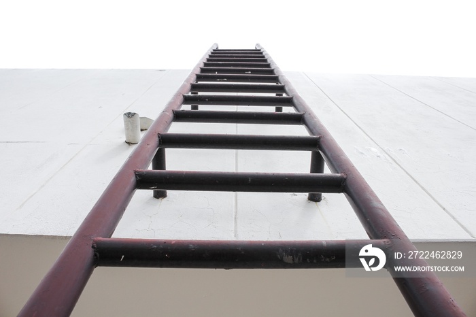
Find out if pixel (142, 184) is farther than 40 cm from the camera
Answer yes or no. yes
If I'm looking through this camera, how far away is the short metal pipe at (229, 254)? It's roughly 72.3 cm from the lens.
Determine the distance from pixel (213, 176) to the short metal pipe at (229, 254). ~19.8 cm
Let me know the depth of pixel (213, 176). 88.9 cm or so.
